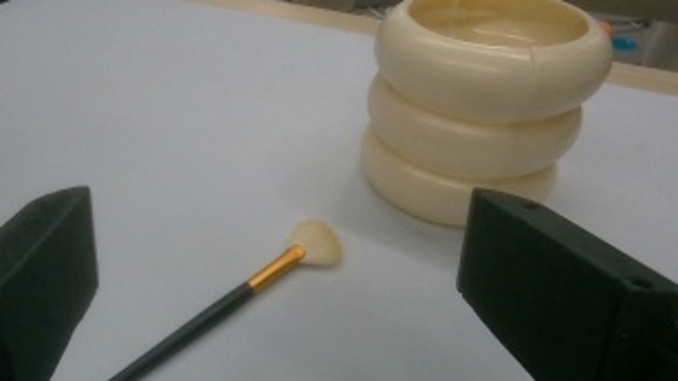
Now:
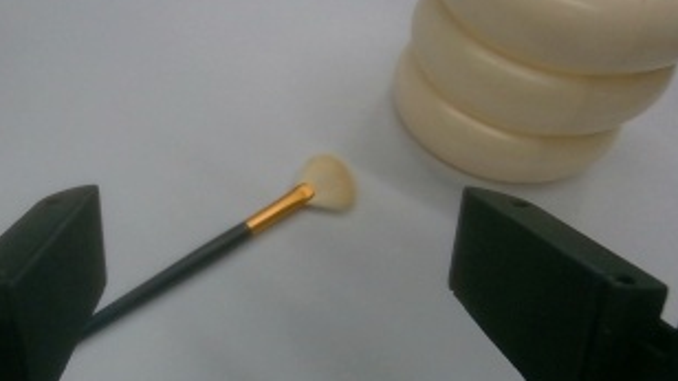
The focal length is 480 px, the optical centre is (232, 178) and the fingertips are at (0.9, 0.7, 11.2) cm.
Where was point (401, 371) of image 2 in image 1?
out of view
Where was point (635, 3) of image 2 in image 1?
[527, 63]
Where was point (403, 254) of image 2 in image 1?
[395, 297]
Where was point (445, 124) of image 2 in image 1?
[410, 183]
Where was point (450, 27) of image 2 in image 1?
[398, 102]
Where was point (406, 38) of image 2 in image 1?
[365, 121]
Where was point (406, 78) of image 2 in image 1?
[370, 151]
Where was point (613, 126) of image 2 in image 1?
[547, 163]
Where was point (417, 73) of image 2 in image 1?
[379, 144]
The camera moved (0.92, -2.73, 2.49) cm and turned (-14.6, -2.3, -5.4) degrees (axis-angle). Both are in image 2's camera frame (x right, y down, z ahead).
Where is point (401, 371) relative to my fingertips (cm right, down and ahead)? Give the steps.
In image 1: out of view, so can't triangulate
Depth by eye ≈ 17.8 cm
Right of the camera = (x - centre x) × depth / focal length = (401 - 232) × 17.8 / 480 = 6.3 cm
Down from the camera = (y - centre y) × depth / focal length = (371 - 178) × 17.8 / 480 = 7.2 cm
From the fingertips = (right, down, depth) - fingertips = (6.3, 7.2, 17.8) - (0.9, 0.7, 11.2) = (5.4, 6.5, 6.6) cm
Between the fingers? no
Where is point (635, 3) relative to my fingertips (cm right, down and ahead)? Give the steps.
In image 1: (527, 63)
Lens distortion: small
Without the rotation = (527, 63) rotated by (14.6, 2.3, 5.4) degrees = (601, -49)
Parallax in y = -49 - 3 = -52 px
Pixels from centre = -49 - 178 = -227 px
Depth = (focal length × move down - pixels from centre × move ahead) / parallax = (480 × (-2.73) - (-227) × 2.49) / (-52) = (-1310.4 - (-565.23)) / (-52) = -745.17 / (-52) = 14.3 cm
Right of the camera = (x - centre x) × depth / focal length = (635 - 232) × 14.3 / 480 = 12.0 cm
Down from the camera = (y - centre y) × depth / focal length = (3 - 178) × 14.3 / 480 = -5.2 cm
From the fingertips = (right, down, depth) - fingertips = (12.0, -5.2, 14.3) - (0.9, 0.7, 11.2) = (11.1, -5.9, 3.1) cm
Between the fingers? no
